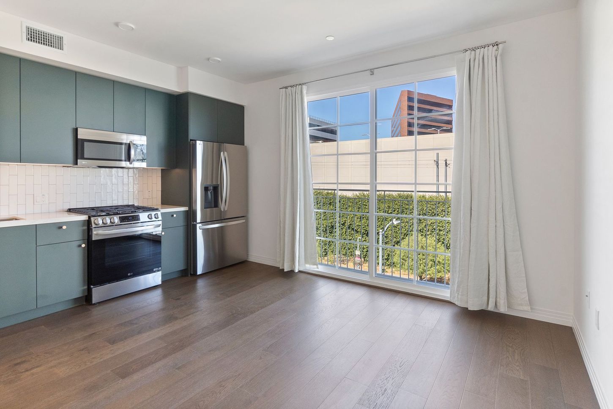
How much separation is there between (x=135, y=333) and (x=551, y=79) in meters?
4.07

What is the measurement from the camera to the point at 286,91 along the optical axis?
14.4 feet

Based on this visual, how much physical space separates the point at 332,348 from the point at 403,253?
1.74m

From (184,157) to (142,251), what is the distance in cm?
129

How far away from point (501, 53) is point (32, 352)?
14.7 ft

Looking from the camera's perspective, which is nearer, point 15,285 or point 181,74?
point 15,285

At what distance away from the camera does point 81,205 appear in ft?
12.4

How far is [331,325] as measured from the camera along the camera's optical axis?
9.32ft

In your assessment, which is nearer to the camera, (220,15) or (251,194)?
(220,15)

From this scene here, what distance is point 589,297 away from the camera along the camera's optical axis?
86.8 inches

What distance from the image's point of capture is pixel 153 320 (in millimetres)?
2922

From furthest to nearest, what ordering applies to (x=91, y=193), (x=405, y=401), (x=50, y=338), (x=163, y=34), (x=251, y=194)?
(x=251, y=194) > (x=91, y=193) > (x=163, y=34) > (x=50, y=338) > (x=405, y=401)

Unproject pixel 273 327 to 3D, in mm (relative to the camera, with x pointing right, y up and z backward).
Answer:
(-284, -1048, -2807)

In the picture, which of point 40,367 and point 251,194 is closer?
point 40,367

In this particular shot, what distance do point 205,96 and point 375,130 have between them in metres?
2.32

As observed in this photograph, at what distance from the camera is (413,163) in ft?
11.8

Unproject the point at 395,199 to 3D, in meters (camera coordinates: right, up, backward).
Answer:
(1.02, 0.05, -3.76)

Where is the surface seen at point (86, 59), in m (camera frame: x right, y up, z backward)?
(-2.21, 1.46, -3.31)

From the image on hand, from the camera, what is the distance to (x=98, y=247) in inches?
130

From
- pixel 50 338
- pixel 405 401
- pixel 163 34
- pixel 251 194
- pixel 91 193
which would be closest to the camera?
pixel 405 401

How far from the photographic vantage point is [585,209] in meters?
2.35

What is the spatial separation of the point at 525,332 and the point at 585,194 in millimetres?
1190

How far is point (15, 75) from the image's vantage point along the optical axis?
2973mm
